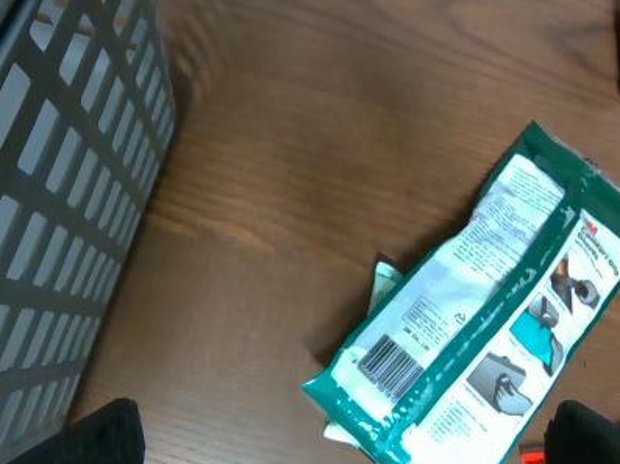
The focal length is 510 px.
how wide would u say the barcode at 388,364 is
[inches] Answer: about 1.4 inches
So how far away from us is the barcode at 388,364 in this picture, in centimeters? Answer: about 33.9 centimeters
